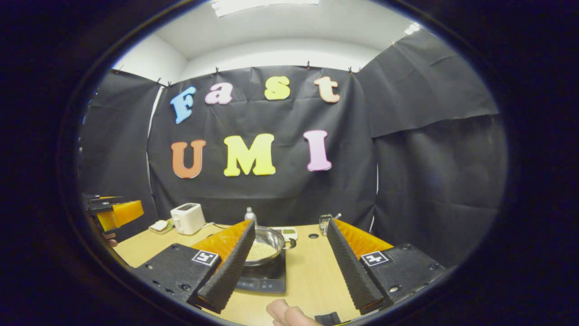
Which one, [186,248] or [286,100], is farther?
[286,100]

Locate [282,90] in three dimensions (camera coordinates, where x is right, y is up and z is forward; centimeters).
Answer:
(-6.6, 69.5, 102.9)

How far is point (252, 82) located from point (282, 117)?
47.9 centimetres

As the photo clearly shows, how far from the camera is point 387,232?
0.747m

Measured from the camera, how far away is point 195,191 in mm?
901

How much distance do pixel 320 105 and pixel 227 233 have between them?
1.124 metres

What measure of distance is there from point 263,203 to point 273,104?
2.704ft

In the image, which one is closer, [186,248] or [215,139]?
[186,248]

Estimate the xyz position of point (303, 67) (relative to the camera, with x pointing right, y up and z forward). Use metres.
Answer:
(0.118, 1.055, 1.058)

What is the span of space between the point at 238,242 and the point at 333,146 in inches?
38.14

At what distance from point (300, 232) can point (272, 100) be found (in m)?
1.049

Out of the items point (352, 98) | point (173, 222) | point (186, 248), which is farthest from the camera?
point (352, 98)

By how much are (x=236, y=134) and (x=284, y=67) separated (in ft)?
2.748

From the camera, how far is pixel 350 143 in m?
0.978

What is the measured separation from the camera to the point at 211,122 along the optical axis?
3.134 ft

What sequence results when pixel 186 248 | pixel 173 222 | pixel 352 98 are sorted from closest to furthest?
pixel 186 248, pixel 173 222, pixel 352 98

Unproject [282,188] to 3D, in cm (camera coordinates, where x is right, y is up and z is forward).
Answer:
(-5.2, -16.2, 96.6)

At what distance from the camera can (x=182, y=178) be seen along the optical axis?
889mm

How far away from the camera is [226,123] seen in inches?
38.25

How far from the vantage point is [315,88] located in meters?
1.031

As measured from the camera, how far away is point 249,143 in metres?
0.987

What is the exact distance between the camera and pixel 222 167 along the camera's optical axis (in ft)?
3.111

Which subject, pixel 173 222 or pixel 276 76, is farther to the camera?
pixel 276 76
